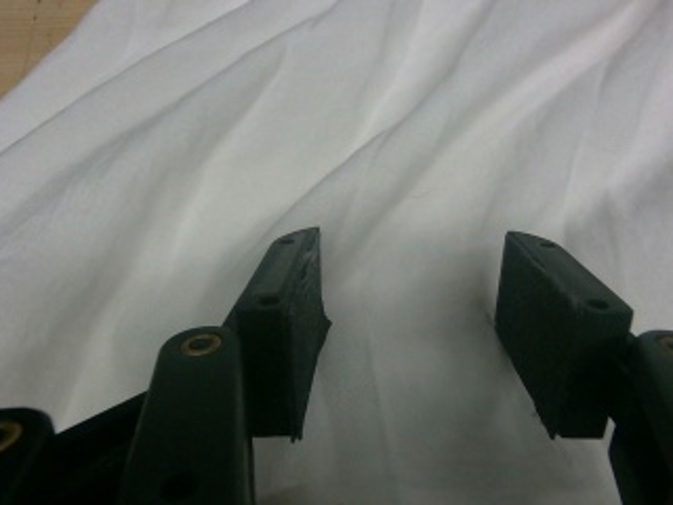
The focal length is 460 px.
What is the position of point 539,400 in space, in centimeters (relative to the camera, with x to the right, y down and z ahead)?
(3.9, 2.8, 8.4)

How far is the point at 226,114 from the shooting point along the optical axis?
17.0cm

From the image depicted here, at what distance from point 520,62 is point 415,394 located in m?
0.142

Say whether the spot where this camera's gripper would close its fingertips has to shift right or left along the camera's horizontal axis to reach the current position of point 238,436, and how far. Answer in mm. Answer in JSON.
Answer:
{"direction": "left", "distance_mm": 30}

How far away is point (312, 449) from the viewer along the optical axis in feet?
0.320

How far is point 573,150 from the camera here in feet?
0.526

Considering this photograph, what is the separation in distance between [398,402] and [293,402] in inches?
1.23

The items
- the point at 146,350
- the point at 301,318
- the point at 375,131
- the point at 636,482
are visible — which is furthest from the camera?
the point at 375,131

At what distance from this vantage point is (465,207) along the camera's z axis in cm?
15.1

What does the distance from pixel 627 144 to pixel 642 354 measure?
12.5 centimetres

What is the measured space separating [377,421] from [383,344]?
0.020 metres

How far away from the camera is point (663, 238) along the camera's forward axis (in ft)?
0.470

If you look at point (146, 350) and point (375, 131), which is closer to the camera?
point (146, 350)

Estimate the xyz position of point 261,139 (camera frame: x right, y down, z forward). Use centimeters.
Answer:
(-2.7, -4.1, 16.8)

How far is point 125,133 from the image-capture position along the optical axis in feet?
0.550

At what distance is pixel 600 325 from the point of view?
2.71 inches

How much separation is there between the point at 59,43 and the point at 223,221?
0.359 feet

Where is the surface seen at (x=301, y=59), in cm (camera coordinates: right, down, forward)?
(-1.3, -7.6, 18.2)

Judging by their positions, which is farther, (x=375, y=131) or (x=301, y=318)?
(x=375, y=131)

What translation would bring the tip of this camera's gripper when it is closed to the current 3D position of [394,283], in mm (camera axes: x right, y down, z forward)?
(-2, 1, 16)

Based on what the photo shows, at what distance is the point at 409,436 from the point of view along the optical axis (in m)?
0.097

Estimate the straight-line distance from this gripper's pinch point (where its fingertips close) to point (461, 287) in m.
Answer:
0.020

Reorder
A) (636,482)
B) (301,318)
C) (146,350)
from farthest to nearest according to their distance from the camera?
(146,350), (301,318), (636,482)

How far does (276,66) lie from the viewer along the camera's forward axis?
0.180 m

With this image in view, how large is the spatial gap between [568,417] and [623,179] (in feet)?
0.368

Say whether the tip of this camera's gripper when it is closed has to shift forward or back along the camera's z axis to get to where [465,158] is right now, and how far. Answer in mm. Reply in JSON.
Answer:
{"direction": "forward", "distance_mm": 46}

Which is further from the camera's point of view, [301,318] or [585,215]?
[585,215]
